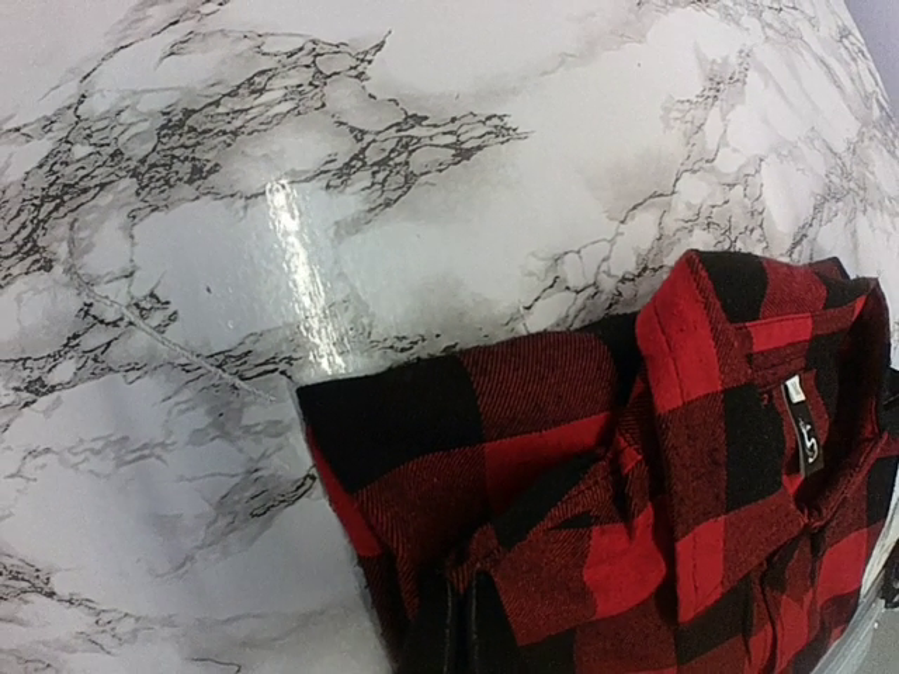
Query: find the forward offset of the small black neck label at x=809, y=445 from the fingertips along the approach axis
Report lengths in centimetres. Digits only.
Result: 4.8
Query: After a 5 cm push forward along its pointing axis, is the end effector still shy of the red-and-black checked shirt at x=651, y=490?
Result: no
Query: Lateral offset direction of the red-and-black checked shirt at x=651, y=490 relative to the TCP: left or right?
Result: right
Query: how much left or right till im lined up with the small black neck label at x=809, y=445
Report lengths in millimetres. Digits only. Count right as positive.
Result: 126
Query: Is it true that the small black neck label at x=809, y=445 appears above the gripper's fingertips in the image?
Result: yes
